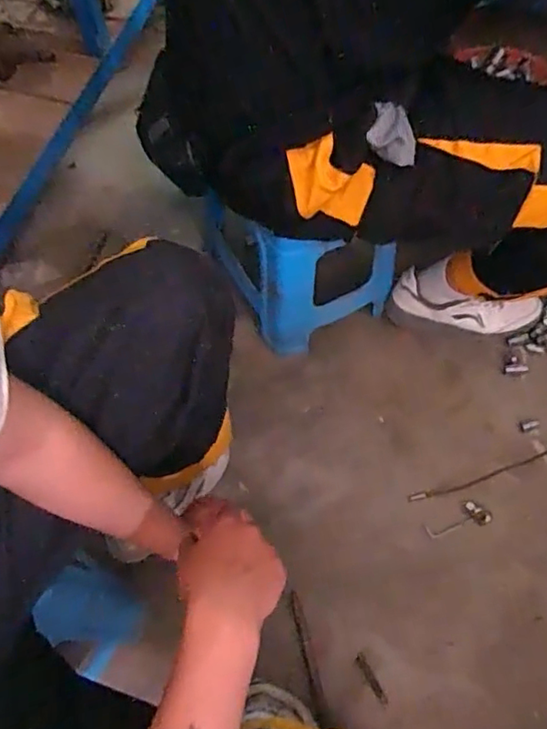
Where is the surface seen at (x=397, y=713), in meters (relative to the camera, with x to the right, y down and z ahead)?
(0.191, 0.538, 0.813)

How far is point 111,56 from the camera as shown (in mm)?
1270

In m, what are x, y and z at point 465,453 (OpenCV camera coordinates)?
(0.347, 0.163, 0.995)

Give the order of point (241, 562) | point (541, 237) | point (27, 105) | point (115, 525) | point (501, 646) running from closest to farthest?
point (241, 562) → point (115, 525) → point (541, 237) → point (501, 646) → point (27, 105)

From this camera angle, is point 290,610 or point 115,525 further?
point 290,610

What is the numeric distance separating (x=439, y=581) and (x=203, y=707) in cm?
64.6

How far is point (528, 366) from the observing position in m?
1.07

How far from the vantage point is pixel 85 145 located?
53.60 inches

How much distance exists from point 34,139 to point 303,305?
70.4 centimetres

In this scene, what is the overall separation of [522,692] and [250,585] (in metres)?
0.71

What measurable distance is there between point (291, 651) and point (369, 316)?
0.64 m

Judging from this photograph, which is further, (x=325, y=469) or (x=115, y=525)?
(x=325, y=469)

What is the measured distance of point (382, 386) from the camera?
42.35 inches

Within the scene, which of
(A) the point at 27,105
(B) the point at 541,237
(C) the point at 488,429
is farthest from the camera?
(A) the point at 27,105

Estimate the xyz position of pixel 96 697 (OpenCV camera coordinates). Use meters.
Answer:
(-0.179, 0.337, 0.531)

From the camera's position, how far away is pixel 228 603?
0.39 meters

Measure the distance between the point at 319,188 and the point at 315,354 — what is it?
456 mm

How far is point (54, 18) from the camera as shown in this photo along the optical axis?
1.32 m

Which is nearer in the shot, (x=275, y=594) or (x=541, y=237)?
(x=275, y=594)

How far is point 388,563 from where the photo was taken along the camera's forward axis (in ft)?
2.98

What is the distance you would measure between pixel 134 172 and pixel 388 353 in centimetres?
75.7

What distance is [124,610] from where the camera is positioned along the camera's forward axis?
825 mm

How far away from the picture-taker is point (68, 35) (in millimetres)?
1323
